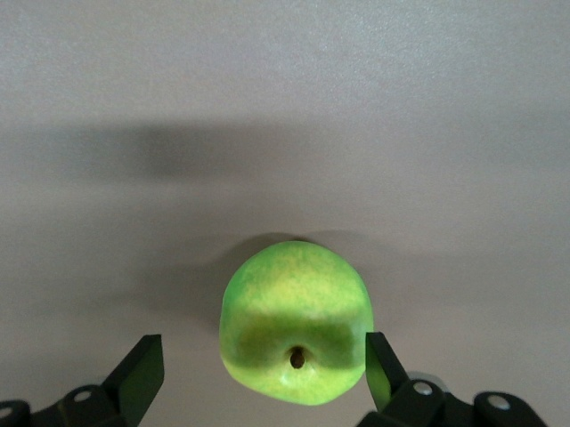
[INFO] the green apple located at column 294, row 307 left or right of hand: right
